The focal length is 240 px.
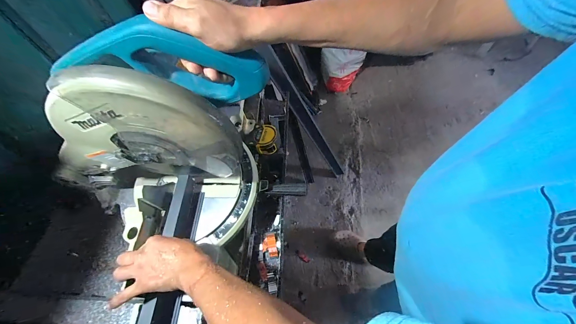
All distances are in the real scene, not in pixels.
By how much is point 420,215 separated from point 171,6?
0.43m

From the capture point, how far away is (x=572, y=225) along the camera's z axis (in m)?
0.15

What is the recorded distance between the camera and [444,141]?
1.63m

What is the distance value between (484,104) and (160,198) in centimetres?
201.5

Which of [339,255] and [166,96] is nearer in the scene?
[166,96]

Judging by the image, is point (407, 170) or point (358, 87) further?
point (358, 87)

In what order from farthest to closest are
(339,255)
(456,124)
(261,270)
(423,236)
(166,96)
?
(456,124) > (339,255) > (261,270) > (423,236) > (166,96)

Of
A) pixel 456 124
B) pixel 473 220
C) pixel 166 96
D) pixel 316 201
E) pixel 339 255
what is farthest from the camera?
pixel 456 124

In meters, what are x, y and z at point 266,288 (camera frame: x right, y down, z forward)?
(-0.047, 0.279, 0.538)

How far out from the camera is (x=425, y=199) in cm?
37.1

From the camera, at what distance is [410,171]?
5.061ft

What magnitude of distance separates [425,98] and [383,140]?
46.2 cm

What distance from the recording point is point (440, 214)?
31.6 cm

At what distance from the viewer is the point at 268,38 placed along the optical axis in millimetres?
298

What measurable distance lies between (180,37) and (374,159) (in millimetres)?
1472

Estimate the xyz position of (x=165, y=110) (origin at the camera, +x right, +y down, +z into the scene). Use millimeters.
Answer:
(-153, -65, 306)

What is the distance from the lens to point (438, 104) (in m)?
1.73

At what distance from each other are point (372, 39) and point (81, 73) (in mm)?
345

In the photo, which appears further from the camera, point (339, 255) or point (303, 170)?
point (303, 170)

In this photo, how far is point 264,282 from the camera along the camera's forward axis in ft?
1.78

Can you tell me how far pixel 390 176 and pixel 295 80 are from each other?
0.91 m

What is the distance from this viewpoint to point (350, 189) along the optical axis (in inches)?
57.90

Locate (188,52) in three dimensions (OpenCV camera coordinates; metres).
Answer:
(-0.125, -0.138, 0.309)
